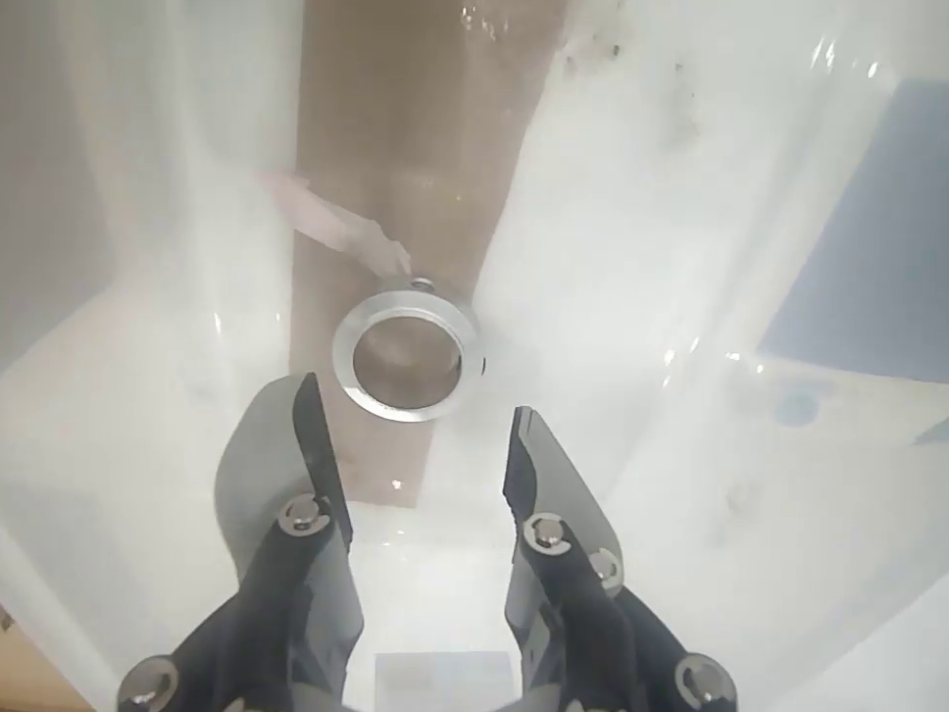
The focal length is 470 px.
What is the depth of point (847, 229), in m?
0.137
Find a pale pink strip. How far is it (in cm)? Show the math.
Position in the image: (334, 226)
Endpoints: (265, 184), (412, 271)
Size in pixels = sqrt((412 - 265)^2 + (271 - 184)^2) = 171 px
True size: about 5.0 cm
Depth = focal length * true size / size in pixels = 470 * 5.0 / 171 = 13.7 cm
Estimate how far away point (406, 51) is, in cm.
11.6
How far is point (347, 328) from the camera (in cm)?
15.1
